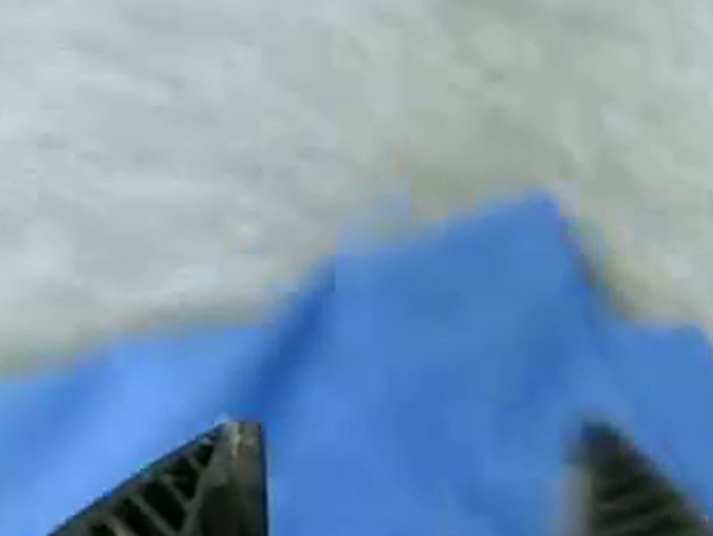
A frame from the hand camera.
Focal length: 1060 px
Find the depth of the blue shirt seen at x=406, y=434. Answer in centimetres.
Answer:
Approx. 22.7 centimetres
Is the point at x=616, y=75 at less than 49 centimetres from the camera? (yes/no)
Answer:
Yes
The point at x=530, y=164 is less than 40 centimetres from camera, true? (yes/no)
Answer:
Yes
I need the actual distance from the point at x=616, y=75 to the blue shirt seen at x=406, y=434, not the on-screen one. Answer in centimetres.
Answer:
Approx. 10.0 centimetres
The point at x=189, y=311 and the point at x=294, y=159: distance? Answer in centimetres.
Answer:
Approx. 4.2 centimetres
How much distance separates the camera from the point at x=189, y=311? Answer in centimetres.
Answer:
Approx. 23.2 centimetres
